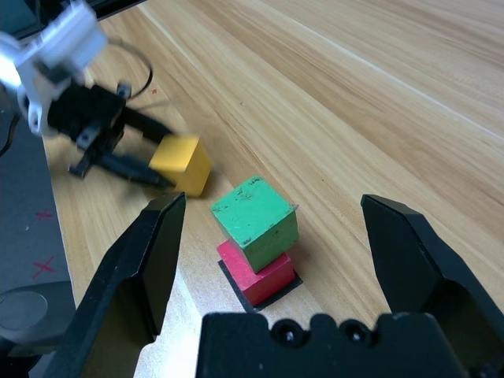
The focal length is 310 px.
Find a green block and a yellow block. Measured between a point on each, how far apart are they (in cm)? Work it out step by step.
Green block: at (254, 216), depth ≈ 19.5 cm
Yellow block: at (181, 159), depth ≈ 28.6 cm
Offset across the image ≈ 7.9 cm
Depth offset = 28.6 - 19.5 = 9.1 cm
Straight-line distance = sqrt(offset across the image^2 + depth offset^2) = sqrt(7.9^2 + 9.1^2) = 12.1 cm
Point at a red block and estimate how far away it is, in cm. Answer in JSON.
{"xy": [257, 287], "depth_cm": 21.6}
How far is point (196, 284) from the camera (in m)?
0.255
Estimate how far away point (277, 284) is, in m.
0.232
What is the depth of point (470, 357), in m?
0.072
